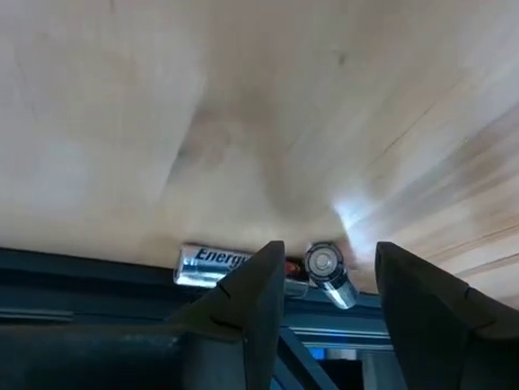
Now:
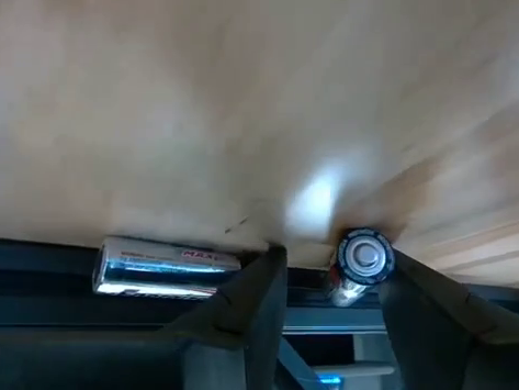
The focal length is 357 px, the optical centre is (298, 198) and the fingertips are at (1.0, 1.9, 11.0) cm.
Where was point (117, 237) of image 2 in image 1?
[193, 245]
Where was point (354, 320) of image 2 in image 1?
[361, 326]
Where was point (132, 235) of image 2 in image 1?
[204, 243]
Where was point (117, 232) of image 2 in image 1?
[193, 240]
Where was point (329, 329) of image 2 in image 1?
[338, 331]
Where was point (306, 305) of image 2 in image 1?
[316, 309]
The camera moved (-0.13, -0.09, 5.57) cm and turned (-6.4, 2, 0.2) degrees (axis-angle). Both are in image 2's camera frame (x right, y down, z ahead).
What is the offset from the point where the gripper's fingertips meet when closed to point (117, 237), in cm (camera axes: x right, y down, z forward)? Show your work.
Same point in image 1: (193, 245)
Lens distortion: small
With the camera's turn undone = (193, 245) rotated by (6.4, -2, -0.2) degrees = (180, 206)
Shift in x = 180 - 117 = 63 px
Pixels from centre = 180 - 298 = -118 px
Depth = (focal length * move right - pixels from centre * move ahead) / shift = (357 * (-0.13) - (-118) * 5.57) / 63 = (-46.41 - (-657.26)) / 63 = 610.85 / 63 = 9.7 cm
Right of the camera = (x - centre x) * depth / focal length = (117 - 298) * 9.7 / 357 = -4.9 cm
Down from the camera = (y - centre y) * depth / focal length = (237 - 198) * 9.7 / 357 = 1.1 cm
Offset = (right, down, depth) - fingertips = (-4.9, 1.1, 9.7) - (1.0, 1.9, 11.0) = (-5.9, -0.8, -1.3) cm
Between the fingers? no
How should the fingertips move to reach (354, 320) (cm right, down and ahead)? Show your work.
Same point in image 1: (361, 326)
Lens distortion: small
With the camera's turn undone = (361, 326) rotated by (6.4, -2, -0.2) degrees = (347, 282)
Shift in y = 282 - 320 = -38 px
Pixels from centre = 282 - 198 = 84 px
Depth = (focal length * move down - pixels from centre * move ahead) / shift = (357 * (-0.09) - 84 * 5.57) / (-38) = (-32.13 - 467.88) / (-38) = -500.01 / (-38) = 13.2 cm
Right of the camera = (x - centre x) * depth / focal length = (354 - 298) * 13.2 / 357 = 2.1 cm
Down from the camera = (y - centre y) * depth / focal length = (320 - 198) * 13.2 / 357 = 4.5 cm
Offset = (right, down, depth) - fingertips = (2.1, 4.5, 13.2) - (1.0, 1.9, 11.0) = (1.1, 2.6, 2.2) cm
Between the fingers? no
